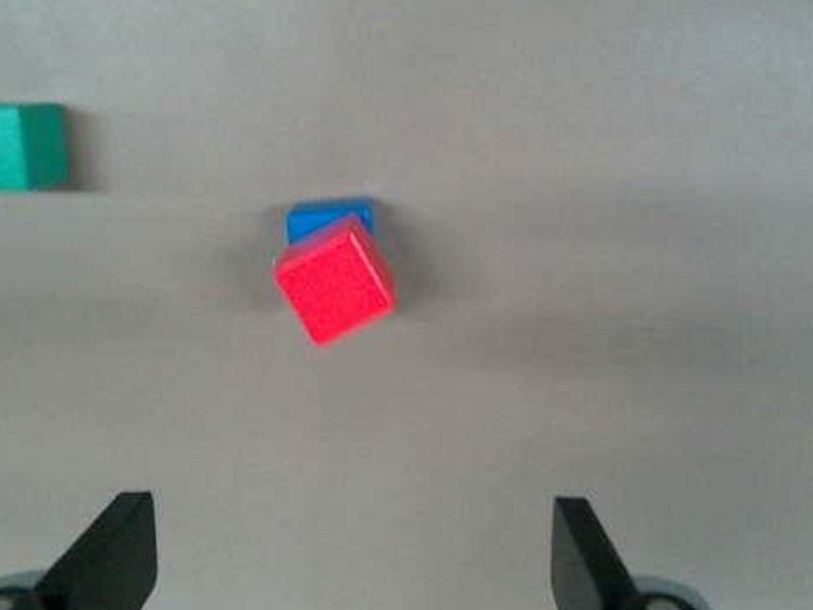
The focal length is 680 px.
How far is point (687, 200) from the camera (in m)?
0.443
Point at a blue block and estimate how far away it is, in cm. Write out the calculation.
Location: (309, 216)
Endpoints: (285, 224), (373, 214)
Apparent size = sqrt((373 - 285)^2 + (224 - 214)^2) = 89 px
Physical size: about 5.2 cm
Depth = focal length * physical size / apparent size = 680 * 5.2 / 89 = 39.7 cm
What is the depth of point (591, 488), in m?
0.493
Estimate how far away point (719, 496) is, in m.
0.496
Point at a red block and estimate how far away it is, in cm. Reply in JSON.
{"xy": [333, 274], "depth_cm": 35.7}
